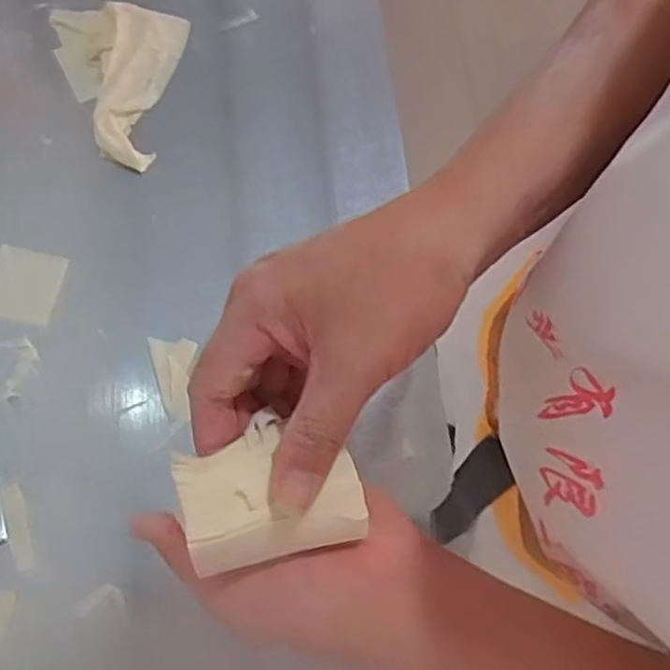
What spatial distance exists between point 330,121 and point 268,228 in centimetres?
16.1

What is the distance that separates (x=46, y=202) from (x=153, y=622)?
43.4 cm

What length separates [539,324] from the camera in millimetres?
323

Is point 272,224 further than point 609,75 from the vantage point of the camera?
Yes

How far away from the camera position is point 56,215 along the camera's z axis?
28.16 inches

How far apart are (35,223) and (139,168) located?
4.92 inches

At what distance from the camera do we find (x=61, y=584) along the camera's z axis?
23.18 inches

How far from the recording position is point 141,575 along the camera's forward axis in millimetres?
603

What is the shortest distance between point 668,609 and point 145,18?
0.803 meters

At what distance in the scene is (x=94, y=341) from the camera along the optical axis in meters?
0.673

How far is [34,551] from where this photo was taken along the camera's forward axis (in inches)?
23.65

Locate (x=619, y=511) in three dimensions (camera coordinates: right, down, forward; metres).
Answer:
(0.109, 0.068, 0.279)

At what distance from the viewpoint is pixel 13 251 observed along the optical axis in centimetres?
69.9

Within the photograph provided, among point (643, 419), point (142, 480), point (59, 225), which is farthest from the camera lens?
point (59, 225)

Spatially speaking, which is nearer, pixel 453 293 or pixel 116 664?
pixel 453 293

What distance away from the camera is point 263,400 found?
0.328 meters

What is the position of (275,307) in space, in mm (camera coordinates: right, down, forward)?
(-24, -11, 273)

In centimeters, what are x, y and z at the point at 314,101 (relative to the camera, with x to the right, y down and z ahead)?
(-2.5, -27.9, 81.6)

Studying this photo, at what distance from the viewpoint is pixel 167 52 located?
0.803 meters

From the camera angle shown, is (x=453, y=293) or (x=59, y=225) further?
(x=59, y=225)

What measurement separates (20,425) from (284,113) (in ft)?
1.479

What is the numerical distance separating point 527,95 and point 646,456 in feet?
0.537

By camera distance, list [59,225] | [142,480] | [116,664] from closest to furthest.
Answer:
[116,664] → [142,480] → [59,225]
